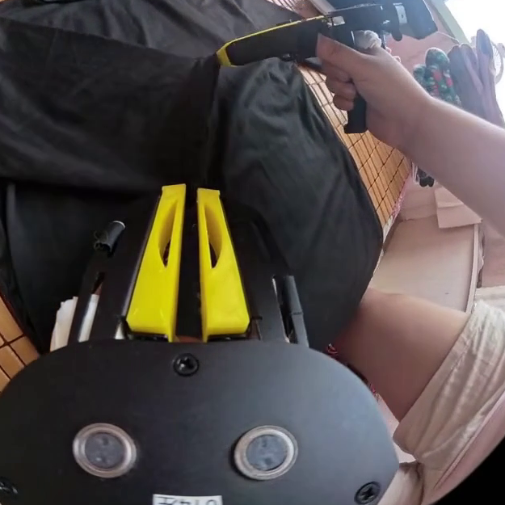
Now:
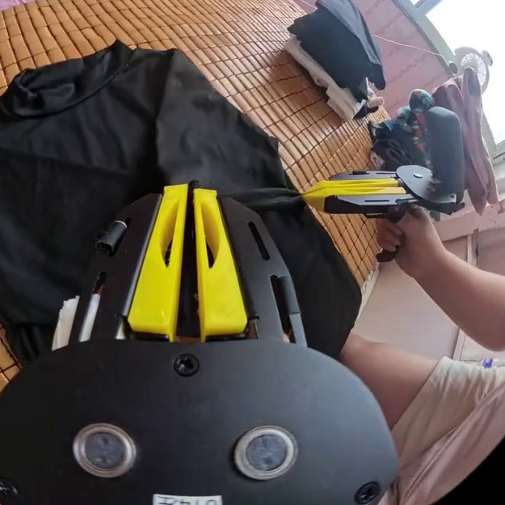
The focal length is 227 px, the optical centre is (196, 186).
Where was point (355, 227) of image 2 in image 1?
[376, 163]
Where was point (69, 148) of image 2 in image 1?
[89, 25]
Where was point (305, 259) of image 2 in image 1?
[330, 172]
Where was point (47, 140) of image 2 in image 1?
[67, 18]
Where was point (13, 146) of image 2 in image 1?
[32, 22]
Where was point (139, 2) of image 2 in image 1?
out of view
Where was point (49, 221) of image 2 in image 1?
[56, 80]
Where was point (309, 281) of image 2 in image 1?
[334, 197]
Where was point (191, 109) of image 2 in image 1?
[214, 15]
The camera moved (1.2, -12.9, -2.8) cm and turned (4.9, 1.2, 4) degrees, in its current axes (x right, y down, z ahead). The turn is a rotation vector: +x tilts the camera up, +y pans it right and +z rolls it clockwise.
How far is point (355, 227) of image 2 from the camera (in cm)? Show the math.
In image 1: (376, 163)
Lens distortion: too large to triangulate
Depth by eye ≈ 43.3 cm
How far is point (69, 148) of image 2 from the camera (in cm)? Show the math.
In image 1: (89, 25)
Lens distortion: too large to triangulate
Depth by eye ≈ 27.8 cm
